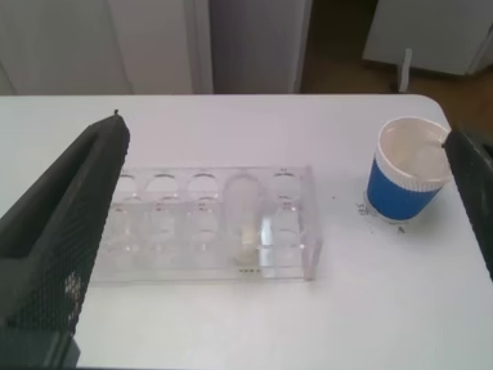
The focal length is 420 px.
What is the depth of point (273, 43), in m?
1.185
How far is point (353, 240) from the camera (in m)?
0.412
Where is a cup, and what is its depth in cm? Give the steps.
Location: (411, 173)
Edge pixels: (401, 220), (422, 119)
Apparent span = √((422 − 401)² + (220 − 119)²) = 103 px
Actual span ≈ 10.0 cm
Distance from the camera = focal length × actual span ÷ apparent span = 420 × 10.0 ÷ 103 = 40.8 cm
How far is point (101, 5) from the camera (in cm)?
119.8
